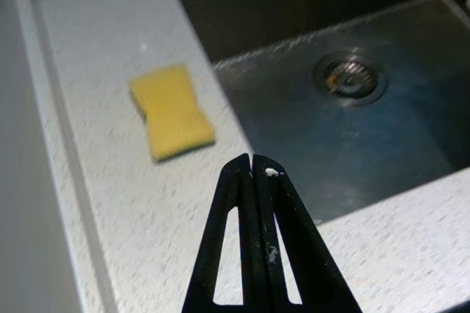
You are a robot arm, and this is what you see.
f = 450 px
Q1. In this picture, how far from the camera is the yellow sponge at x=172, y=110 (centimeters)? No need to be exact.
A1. The depth is 44 cm.

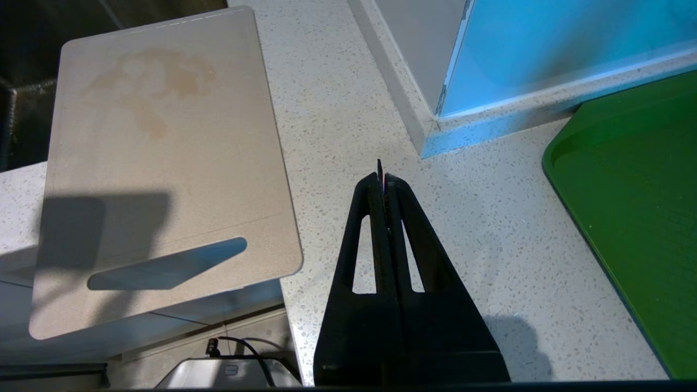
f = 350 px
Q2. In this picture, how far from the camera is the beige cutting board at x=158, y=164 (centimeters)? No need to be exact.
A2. The depth is 38 cm.

